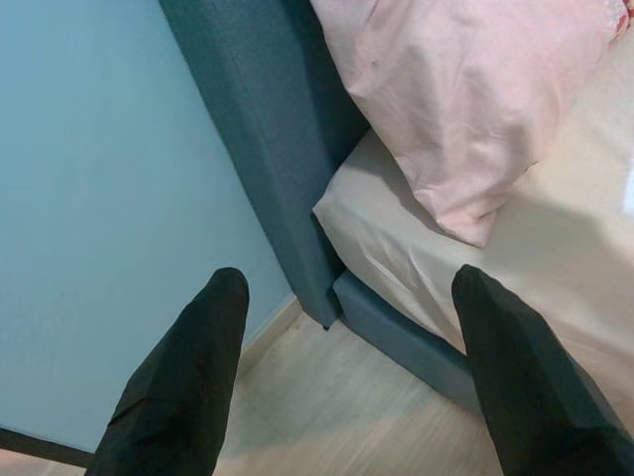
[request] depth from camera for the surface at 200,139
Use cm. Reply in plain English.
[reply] It's 49.7 cm away.
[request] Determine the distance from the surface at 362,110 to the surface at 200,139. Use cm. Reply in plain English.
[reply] I'd say 20.7 cm.
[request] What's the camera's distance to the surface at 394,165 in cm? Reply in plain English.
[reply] 49.7 cm or so.
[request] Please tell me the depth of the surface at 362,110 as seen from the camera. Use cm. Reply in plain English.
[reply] Roughly 41.7 cm from the viewpoint.
